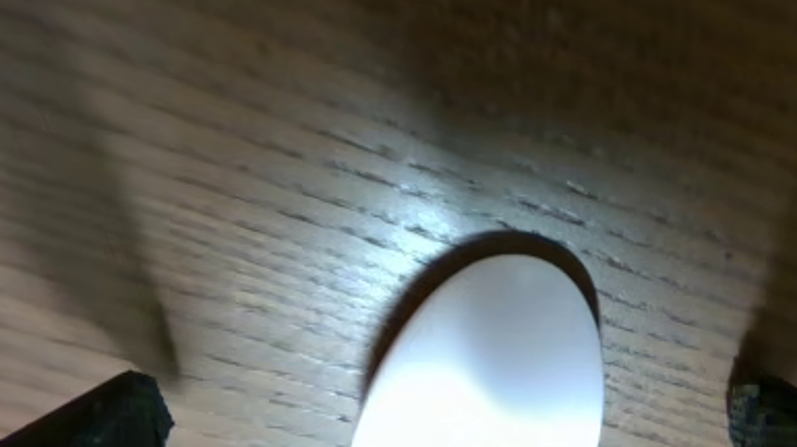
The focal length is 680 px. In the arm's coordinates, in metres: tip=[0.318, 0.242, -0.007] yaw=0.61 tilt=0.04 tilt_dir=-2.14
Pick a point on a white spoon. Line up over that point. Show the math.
White spoon: at (479, 423)
Where the gripper would land: (433, 410)
Error right in the image ~ 0.006 m
Error up in the image ~ 0.002 m
Image right, in the arm's axes = (cos(yaw), sin(yaw)) = (cos(0.61), sin(0.61)) = (0.820, 0.573)
Image up, in the arm's axes = (-sin(yaw), cos(yaw)) = (-0.573, 0.820)
Move = error right * image right + error up * image up = 0.006 * (0.820, 0.573) + 0.002 * (-0.573, 0.820) = (0.004, 0.005) m
New position = tip + move = (0.318, 0.242) + (0.004, 0.005) = (0.322, 0.247) m
Distance to move = sqrt(0.004**2 + 0.005**2) = 0.006 m
Lined up before moving (within 0.02 m)? 0.006 < 0.02, so yes
